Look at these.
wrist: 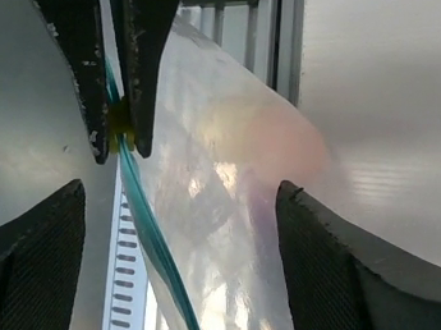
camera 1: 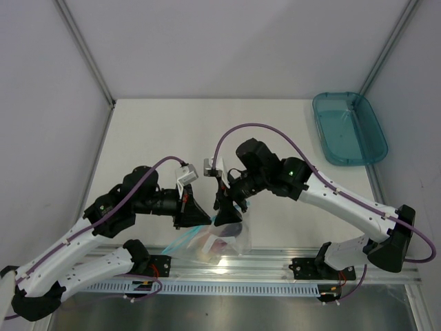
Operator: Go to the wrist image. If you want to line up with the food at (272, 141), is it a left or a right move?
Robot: Right
